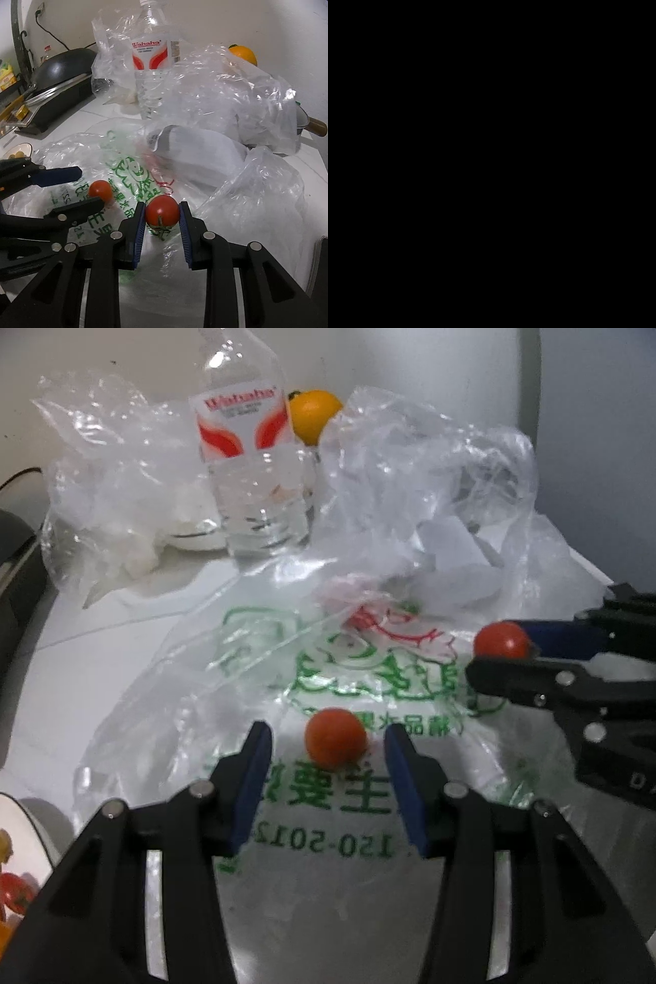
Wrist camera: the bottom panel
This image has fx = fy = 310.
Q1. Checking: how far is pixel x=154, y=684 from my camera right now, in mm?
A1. 128 mm.

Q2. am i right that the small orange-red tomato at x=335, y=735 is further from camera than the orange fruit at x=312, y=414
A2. No.

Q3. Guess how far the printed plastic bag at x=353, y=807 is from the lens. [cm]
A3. 12.6 cm.

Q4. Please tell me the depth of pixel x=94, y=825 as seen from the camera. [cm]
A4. 5.6 cm.

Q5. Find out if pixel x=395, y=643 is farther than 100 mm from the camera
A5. Yes.

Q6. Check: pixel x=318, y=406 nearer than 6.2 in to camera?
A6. No.

